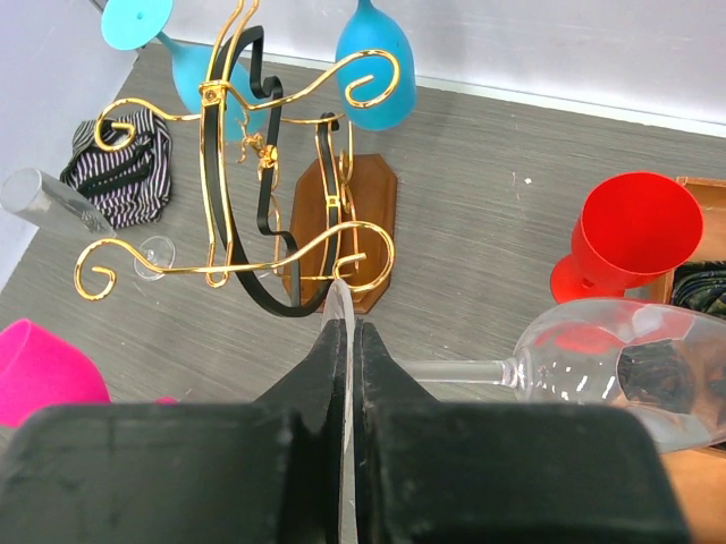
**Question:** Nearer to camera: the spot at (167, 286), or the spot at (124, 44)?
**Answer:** The spot at (124, 44).

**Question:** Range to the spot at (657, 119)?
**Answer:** 517 millimetres.

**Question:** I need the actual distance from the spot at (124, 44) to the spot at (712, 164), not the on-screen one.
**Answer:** 608 millimetres.

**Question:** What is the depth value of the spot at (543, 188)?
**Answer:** 528 millimetres.

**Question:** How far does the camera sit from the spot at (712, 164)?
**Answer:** 487 millimetres.

